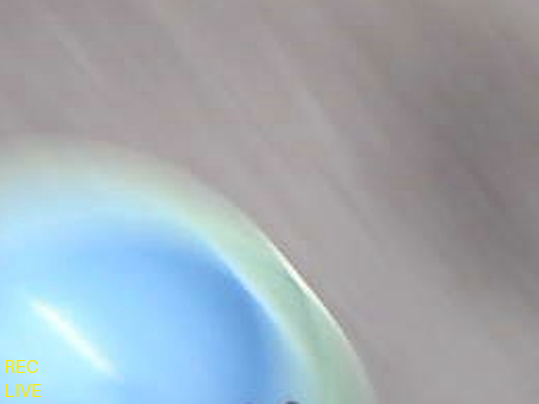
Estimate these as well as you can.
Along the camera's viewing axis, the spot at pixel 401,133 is 51.8 cm out.
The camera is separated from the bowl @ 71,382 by 37.3 cm.
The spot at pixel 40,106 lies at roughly 47.5 cm from the camera.
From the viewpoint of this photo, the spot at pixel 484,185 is 50.7 cm away.
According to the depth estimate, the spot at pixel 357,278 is 44.7 cm from the camera.
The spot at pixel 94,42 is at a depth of 51.0 cm.
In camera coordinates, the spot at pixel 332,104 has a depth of 52.0 cm.
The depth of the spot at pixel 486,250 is 47.7 cm.
